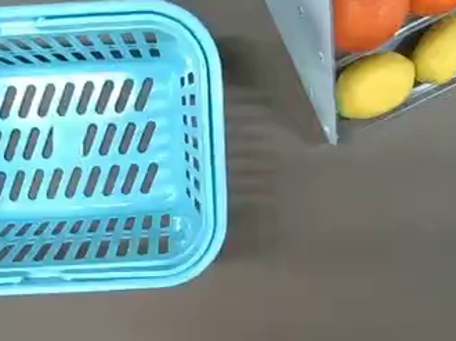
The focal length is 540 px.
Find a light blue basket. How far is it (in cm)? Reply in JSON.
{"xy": [24, 151], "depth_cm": 61.0}
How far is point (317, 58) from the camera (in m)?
0.49
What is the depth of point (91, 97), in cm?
59.8
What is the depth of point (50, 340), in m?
0.66
